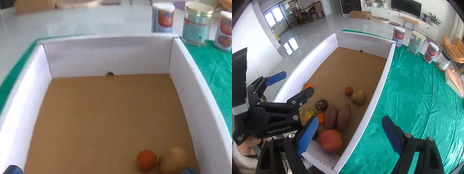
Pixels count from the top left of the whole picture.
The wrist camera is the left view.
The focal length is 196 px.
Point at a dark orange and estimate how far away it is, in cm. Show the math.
Pixel: (147, 161)
Opposite edges: (147, 149), (147, 171)
Size in pixels = 171 − 149 = 22 px
Real size ≈ 3.3 cm
Depth = focal length × real size ÷ size in pixels = 196 × 3.3 ÷ 22 = 29.4 cm
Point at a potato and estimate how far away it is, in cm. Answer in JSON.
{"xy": [172, 161], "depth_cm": 25.9}
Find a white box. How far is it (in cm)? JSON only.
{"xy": [208, 99], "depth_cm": 25.2}
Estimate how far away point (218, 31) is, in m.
0.498
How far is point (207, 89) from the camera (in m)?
0.263
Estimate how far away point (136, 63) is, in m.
0.423
